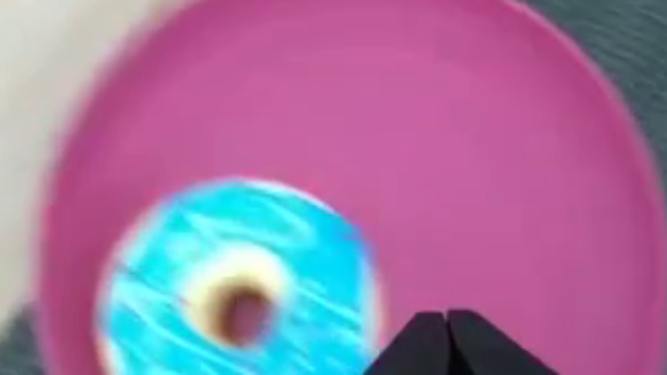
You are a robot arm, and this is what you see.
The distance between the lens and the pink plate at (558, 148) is 25 centimetres.
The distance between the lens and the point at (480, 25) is 25 centimetres.
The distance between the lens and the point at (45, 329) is 21 centimetres.
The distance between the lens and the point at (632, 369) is 22 centimetres.
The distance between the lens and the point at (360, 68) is 25 centimetres.
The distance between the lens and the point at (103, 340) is 21 centimetres.
